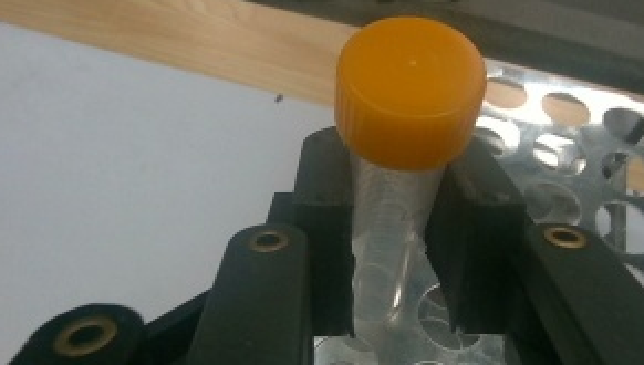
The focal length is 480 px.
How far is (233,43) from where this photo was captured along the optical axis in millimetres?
340

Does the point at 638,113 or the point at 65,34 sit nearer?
the point at 638,113

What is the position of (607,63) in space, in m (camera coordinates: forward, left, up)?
(1.341, -0.835, 0.350)

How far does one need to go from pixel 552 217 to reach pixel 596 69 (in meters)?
1.417

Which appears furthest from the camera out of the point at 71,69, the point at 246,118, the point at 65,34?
the point at 65,34

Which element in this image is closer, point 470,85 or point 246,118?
point 470,85

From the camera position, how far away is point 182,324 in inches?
2.73

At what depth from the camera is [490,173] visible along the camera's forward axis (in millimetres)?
80

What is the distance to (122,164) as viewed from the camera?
25.6 centimetres

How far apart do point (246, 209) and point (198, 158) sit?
4.2 centimetres

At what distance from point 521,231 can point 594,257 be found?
0.036ft

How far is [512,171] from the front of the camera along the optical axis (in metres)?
0.159

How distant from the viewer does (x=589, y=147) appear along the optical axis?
0.541ft

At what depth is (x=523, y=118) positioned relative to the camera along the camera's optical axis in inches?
6.82

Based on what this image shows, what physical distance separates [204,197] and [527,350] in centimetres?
19.3

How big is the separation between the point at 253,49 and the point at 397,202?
11.07 inches

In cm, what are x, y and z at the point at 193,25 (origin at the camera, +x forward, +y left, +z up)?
(35.1, 9.2, 11.4)

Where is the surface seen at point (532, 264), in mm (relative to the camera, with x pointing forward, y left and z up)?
(69, -31, -12)

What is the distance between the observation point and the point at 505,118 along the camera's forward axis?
0.569 ft

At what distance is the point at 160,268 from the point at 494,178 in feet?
0.590

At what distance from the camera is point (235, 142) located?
0.862ft

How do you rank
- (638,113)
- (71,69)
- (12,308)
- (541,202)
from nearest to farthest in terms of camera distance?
(541,202)
(638,113)
(12,308)
(71,69)
